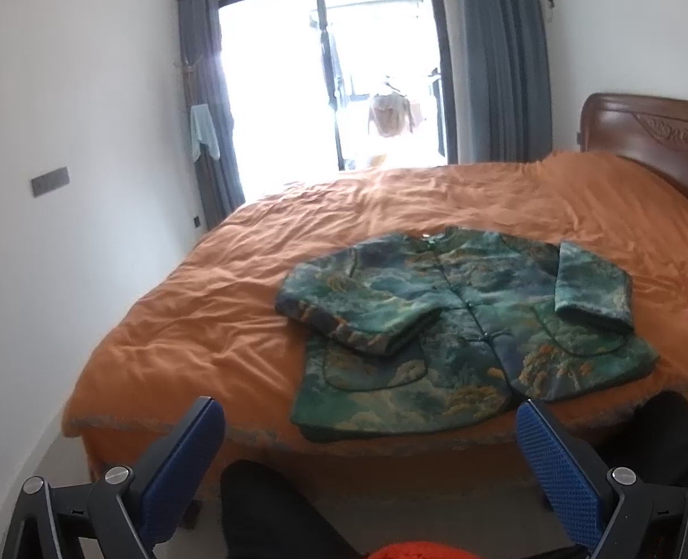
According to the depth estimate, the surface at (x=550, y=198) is 3.9 ft from the camera.
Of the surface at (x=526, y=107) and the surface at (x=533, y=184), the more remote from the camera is the surface at (x=526, y=107).
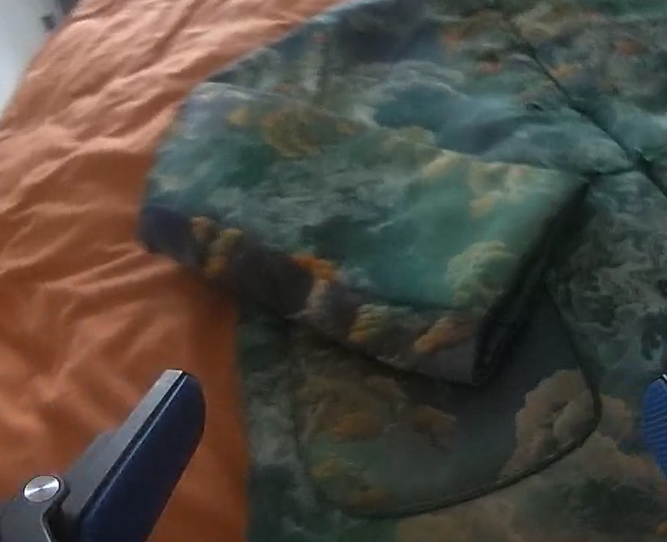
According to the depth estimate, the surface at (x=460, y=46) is 1.5 ft from the camera.
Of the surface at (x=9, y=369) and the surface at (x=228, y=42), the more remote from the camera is the surface at (x=228, y=42).
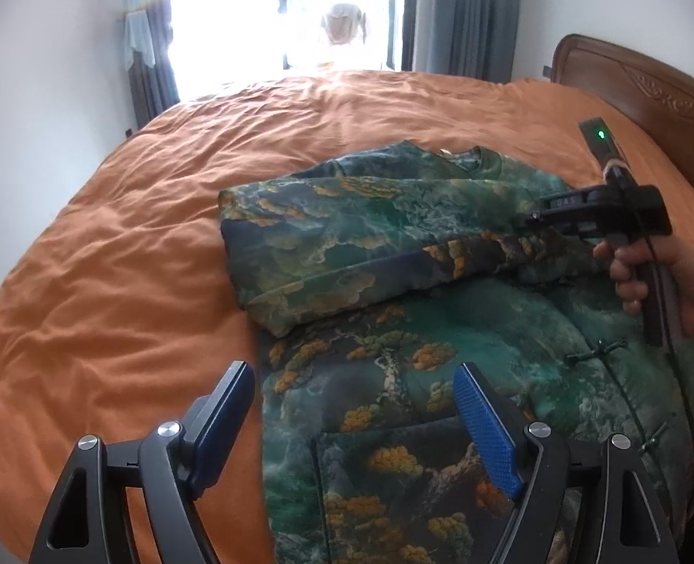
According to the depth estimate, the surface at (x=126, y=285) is 0.8 ft from the camera.
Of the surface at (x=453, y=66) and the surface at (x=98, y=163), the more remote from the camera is the surface at (x=453, y=66).
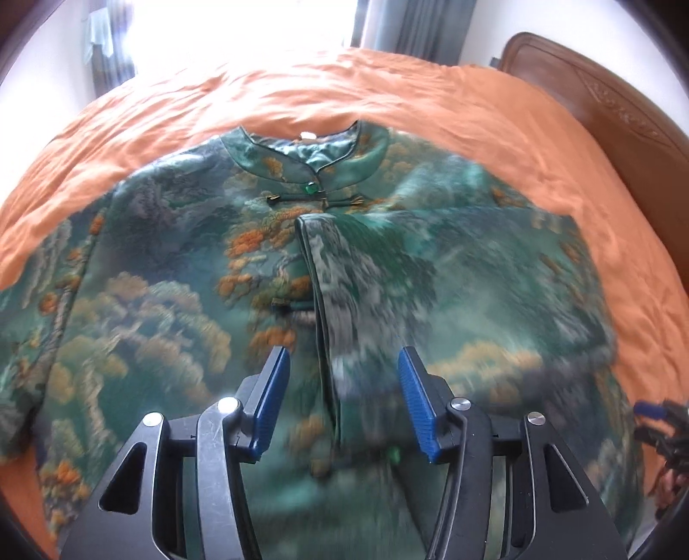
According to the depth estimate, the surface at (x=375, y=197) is 0.7 ft from the camera.
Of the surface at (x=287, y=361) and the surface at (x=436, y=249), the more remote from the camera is the surface at (x=436, y=249).
